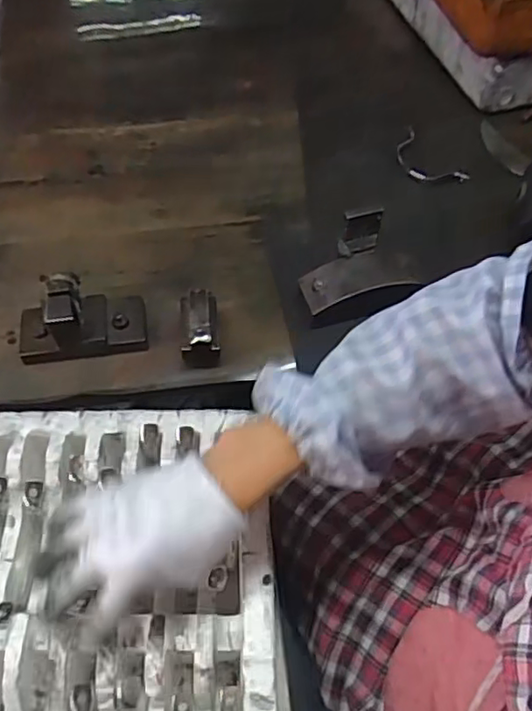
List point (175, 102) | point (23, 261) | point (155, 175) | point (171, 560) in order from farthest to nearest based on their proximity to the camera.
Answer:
point (175, 102), point (155, 175), point (23, 261), point (171, 560)

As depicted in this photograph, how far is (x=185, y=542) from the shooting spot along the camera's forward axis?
0.40 m

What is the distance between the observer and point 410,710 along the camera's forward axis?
0.48m

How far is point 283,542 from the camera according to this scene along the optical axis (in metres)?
0.63

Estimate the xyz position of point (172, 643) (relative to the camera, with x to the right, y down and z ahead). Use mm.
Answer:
(-69, 213, 454)

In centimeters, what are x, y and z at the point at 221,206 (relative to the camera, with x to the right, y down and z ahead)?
(-5.6, -18.8, 77.9)

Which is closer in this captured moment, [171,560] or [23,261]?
[171,560]

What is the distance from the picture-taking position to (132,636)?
0.46 meters

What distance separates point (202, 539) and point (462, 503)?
28.6cm

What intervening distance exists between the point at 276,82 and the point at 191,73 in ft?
0.42

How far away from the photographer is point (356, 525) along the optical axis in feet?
1.93

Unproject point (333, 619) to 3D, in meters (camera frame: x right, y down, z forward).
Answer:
(0.061, 0.236, 0.553)

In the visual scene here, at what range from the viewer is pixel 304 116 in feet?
2.86

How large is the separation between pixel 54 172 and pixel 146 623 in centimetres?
59.8

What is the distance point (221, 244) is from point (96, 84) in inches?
15.08

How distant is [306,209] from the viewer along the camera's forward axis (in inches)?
31.07

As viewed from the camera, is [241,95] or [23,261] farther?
[241,95]

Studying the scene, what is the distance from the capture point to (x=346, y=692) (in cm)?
54.6

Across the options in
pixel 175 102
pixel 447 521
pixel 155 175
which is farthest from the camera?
pixel 175 102

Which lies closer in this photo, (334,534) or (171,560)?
(171,560)

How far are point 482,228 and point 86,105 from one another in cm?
61.0

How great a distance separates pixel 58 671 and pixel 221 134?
0.69 m

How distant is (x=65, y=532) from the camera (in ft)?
1.41
